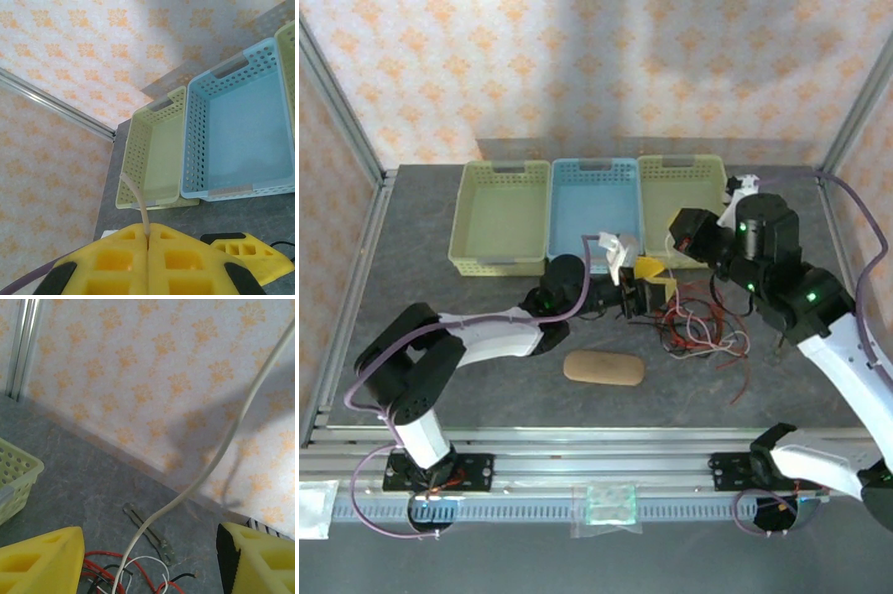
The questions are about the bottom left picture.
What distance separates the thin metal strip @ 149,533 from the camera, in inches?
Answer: 16.4 inches
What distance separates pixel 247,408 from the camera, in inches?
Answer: 21.2 inches
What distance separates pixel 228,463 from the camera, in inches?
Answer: 23.2 inches
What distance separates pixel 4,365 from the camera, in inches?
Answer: 24.6 inches
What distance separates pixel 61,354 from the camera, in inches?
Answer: 24.5 inches
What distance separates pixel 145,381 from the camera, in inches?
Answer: 23.0 inches
